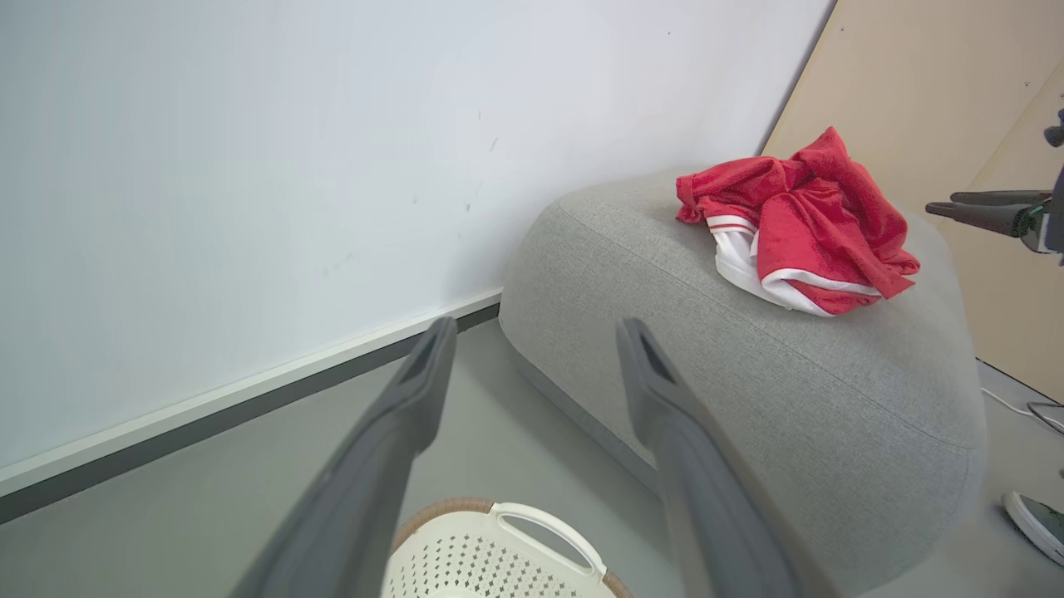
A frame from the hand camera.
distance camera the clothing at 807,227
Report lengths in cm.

39.8 cm, roughly.

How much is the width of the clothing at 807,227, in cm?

About 17.3 cm across.

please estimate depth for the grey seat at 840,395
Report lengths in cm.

Roughly 36.4 cm.

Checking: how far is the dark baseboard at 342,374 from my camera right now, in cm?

I'd say 58.3 cm.

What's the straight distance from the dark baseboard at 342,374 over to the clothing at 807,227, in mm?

Roughly 607 mm.

